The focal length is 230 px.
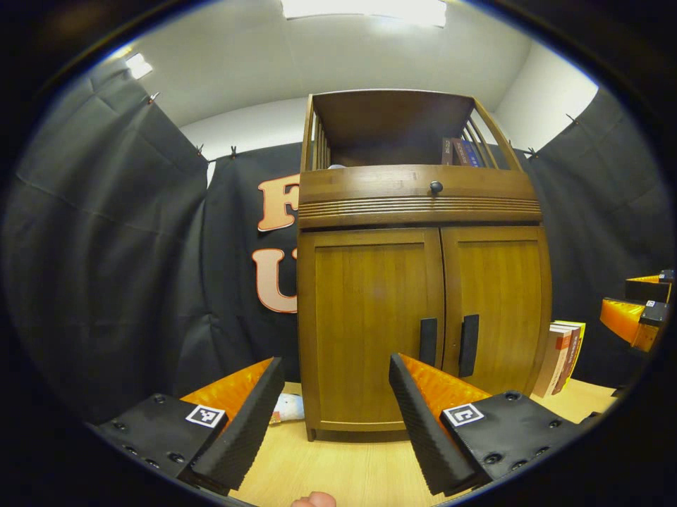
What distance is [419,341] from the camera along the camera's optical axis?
0.382m

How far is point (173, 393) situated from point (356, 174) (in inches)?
43.60

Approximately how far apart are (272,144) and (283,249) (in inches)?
32.88

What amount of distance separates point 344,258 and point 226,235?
86.0cm

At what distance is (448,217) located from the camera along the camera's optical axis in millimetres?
416

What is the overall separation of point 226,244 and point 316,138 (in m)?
0.742

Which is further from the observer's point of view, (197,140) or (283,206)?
(197,140)

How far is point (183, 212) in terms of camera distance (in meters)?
0.866

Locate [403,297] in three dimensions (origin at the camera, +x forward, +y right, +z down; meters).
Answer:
(0.405, 0.122, 0.094)

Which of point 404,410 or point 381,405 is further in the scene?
point 381,405

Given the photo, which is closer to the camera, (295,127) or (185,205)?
(185,205)

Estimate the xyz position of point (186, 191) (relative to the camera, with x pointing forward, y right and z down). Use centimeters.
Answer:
(89.4, -74.8, -35.1)

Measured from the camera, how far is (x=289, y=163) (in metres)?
1.104

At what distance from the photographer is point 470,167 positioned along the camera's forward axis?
429mm

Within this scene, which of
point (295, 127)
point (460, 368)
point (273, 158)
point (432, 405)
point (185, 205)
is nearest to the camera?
point (432, 405)

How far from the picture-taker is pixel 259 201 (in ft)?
3.476

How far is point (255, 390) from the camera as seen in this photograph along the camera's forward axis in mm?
96

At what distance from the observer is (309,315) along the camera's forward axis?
16.39 inches

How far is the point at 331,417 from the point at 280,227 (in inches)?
33.96

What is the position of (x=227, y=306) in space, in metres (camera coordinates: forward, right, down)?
(0.967, -0.535, 0.290)

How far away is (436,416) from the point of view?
0.067 metres

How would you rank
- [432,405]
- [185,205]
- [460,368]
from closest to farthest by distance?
[432,405] < [460,368] < [185,205]

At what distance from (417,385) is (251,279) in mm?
1004
